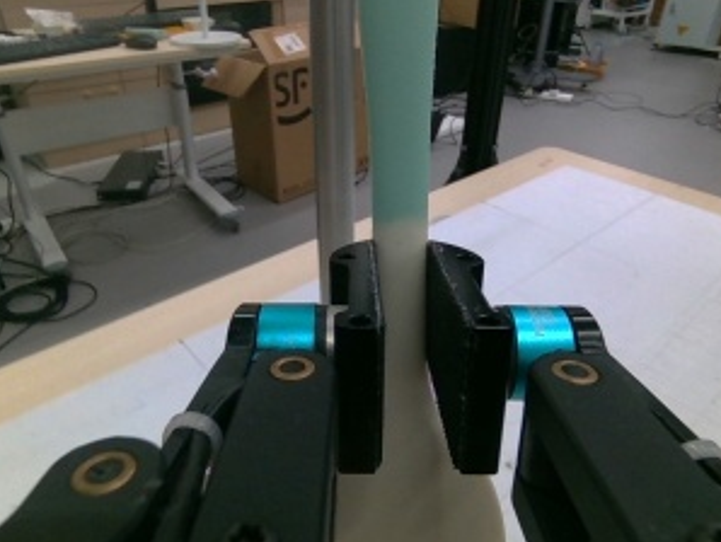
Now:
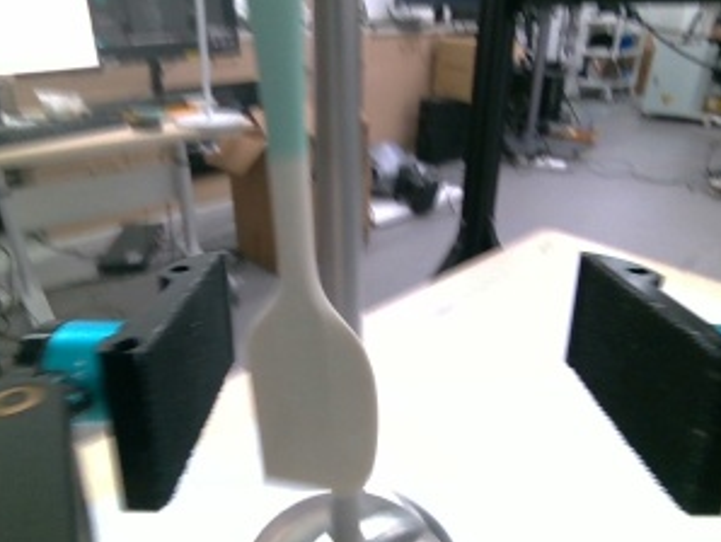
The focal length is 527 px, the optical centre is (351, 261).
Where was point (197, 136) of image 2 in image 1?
[193, 54]
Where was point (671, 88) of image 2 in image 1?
[688, 17]
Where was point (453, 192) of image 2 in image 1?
[455, 122]
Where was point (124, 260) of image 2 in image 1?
[123, 186]
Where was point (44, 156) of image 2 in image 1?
[36, 71]
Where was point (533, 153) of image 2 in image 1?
[539, 84]
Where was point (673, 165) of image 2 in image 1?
[683, 99]
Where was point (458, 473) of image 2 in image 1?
hidden
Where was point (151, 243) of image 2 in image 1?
[150, 170]
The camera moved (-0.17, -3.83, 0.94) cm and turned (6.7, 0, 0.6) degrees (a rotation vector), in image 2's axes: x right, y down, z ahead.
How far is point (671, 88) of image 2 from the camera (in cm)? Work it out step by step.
In image 1: (688, 17)
Lens distortion: small
Without the rotation = (688, 17) rotated by (-6.7, 0, -0.6) degrees = (671, 85)
Shift in y = 85 - 88 = -3 px, too small to triangulate
Estimated depth ~ 491.8 cm
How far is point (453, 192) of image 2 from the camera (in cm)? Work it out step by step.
In image 1: (455, 122)
Lens distortion: small
Without the rotation = (455, 122) rotated by (-6.7, 0, -0.6) degrees = (451, 185)
Shift in y = 185 - 192 = -7 px, too small to triangulate
Estimated depth ~ 302.2 cm
